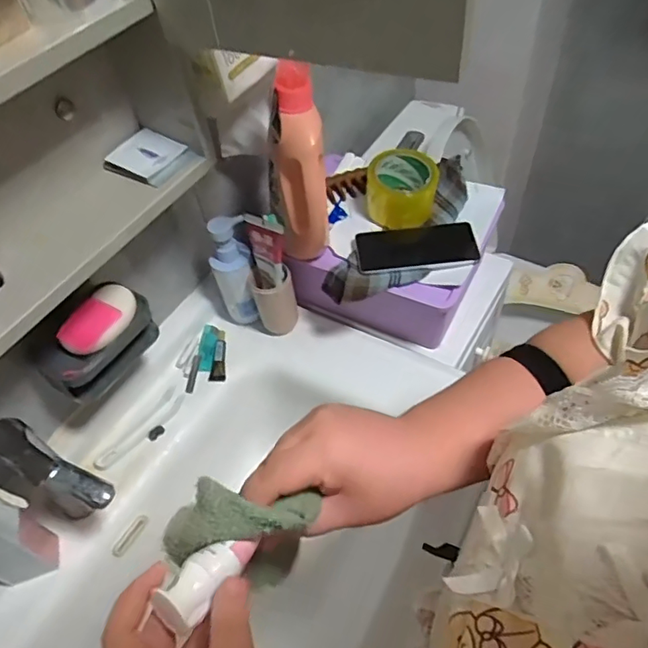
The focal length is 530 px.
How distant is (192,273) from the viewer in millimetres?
812

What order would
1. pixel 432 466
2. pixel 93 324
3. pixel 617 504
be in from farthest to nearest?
1. pixel 93 324
2. pixel 432 466
3. pixel 617 504

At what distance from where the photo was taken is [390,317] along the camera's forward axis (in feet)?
2.46

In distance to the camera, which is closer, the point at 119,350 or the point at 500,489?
the point at 500,489

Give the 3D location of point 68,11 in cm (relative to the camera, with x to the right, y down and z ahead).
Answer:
(-20.7, -25.3, 44.2)

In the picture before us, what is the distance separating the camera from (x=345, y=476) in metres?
0.29

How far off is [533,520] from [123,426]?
62.6cm

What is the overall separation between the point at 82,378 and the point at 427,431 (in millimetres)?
414

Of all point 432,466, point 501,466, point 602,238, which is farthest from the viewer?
point 602,238

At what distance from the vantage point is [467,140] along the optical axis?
3.640 feet

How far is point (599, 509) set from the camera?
8.47 inches

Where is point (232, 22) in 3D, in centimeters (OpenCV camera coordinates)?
(-7.5, -24.7, 44.4)

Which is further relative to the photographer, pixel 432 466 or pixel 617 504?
pixel 432 466

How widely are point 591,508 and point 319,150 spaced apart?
20.63 inches

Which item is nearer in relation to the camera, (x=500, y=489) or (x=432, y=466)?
(x=500, y=489)

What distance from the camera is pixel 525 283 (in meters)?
1.32

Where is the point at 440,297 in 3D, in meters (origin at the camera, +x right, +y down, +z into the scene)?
(0.152, -0.034, 0.690)

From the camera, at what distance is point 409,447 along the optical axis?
12.55 inches

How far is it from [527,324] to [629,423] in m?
1.30

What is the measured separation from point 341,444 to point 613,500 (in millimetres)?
140

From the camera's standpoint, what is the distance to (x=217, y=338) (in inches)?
31.63

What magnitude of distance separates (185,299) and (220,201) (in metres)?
0.16

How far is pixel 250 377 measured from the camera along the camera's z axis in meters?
0.78
